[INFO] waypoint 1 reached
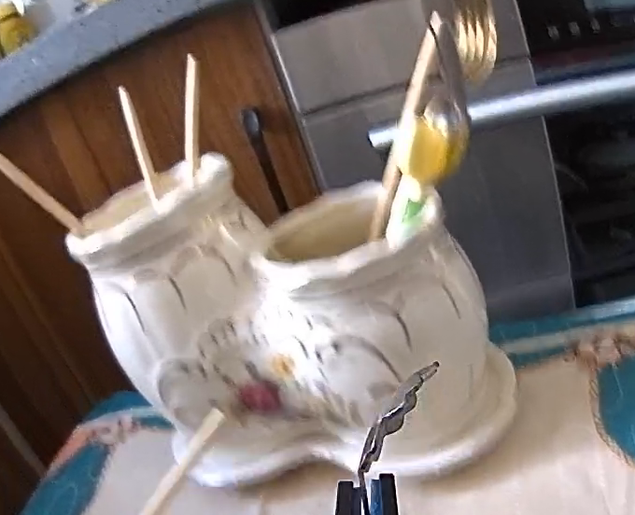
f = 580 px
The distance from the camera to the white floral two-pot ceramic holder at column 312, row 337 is 21.4 centimetres.
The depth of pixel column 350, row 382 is 21.4 centimetres.
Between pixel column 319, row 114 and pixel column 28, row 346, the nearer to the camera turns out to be pixel column 319, row 114.
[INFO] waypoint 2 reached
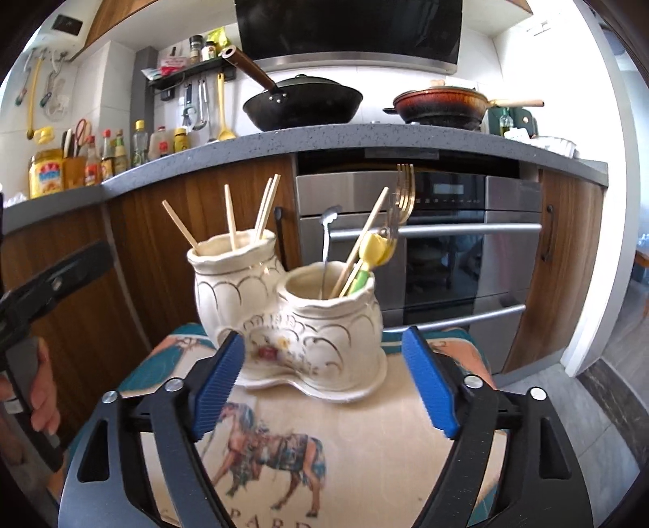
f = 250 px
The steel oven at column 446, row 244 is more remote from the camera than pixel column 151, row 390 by 25.0 centimetres.
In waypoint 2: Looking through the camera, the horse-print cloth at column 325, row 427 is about 19.1 centimetres away.
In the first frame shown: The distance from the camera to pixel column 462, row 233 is 50.9 centimetres.
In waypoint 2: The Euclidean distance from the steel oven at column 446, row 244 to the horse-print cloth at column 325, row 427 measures 42.2 centimetres.
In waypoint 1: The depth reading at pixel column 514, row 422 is 25.4 centimetres.
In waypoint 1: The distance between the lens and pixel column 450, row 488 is 23.4 centimetres.
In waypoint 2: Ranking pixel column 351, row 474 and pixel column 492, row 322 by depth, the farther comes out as pixel column 492, row 322.
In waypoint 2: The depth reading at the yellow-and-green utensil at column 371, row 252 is 19.8 centimetres.
